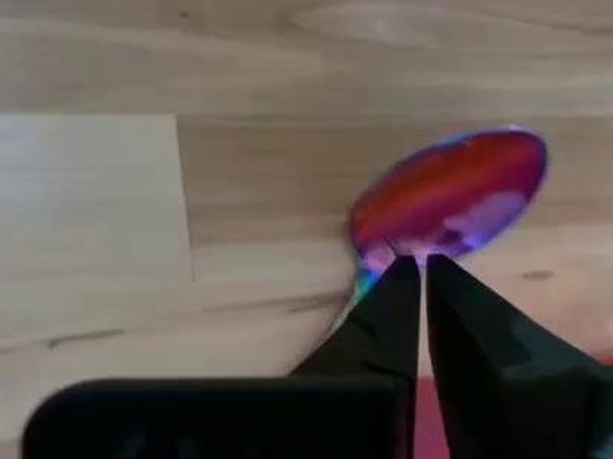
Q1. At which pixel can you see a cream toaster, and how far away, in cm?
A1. I don't see the cream toaster anywhere in the frame.

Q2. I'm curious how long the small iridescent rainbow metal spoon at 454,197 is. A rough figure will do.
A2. 5 cm

